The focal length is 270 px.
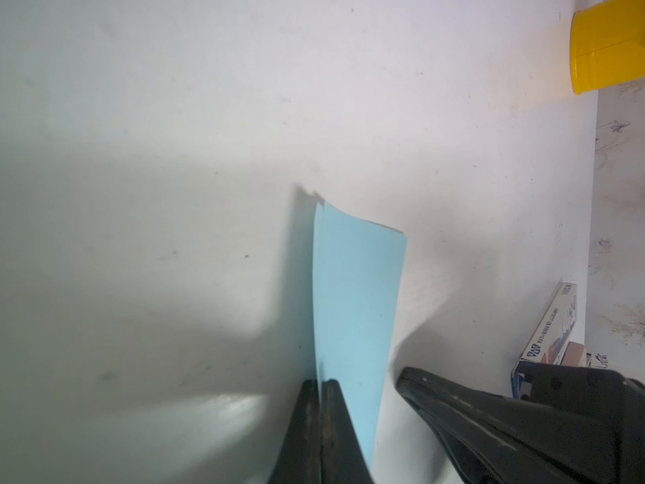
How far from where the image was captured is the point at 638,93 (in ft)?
1.711

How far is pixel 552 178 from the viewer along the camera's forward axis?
309 mm

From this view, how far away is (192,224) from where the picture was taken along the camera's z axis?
7.0cm

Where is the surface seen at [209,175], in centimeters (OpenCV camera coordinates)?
(-3.0, -1.6, 7.1)

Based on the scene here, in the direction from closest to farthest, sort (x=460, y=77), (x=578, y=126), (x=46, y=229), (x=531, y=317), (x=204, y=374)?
(x=46, y=229)
(x=204, y=374)
(x=460, y=77)
(x=531, y=317)
(x=578, y=126)

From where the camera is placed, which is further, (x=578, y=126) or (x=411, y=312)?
(x=578, y=126)

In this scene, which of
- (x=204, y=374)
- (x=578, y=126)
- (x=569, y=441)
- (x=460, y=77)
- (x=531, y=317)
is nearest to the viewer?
(x=204, y=374)

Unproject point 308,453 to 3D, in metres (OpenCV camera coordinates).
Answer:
(-0.003, 0.048, 0.066)

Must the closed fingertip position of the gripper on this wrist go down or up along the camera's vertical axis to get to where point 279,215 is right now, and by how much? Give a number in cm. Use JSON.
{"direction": "up", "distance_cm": 5.7}

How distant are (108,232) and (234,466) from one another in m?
0.073

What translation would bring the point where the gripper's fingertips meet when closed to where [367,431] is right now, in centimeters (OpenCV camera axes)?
(2.0, 3.0, 2.7)

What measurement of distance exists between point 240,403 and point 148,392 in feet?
0.087

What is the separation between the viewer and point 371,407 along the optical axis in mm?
123

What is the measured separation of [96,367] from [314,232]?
0.064m

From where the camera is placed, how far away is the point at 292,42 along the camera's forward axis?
83 millimetres

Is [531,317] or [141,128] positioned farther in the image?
[531,317]

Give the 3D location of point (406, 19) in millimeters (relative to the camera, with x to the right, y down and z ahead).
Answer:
(37, -91, 117)

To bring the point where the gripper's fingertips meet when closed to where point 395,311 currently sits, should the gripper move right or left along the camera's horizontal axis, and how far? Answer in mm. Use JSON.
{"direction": "right", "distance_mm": 34}

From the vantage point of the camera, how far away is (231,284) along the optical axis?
0.078 m

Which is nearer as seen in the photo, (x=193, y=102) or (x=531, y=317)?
(x=193, y=102)

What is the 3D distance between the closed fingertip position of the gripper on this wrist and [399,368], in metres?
0.055

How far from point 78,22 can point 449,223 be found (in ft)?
0.528

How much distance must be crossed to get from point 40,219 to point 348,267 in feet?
0.277

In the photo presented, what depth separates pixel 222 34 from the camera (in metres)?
0.070

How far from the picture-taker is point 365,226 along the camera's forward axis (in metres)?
0.108

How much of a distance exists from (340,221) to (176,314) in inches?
2.31

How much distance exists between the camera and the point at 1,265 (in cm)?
5.0
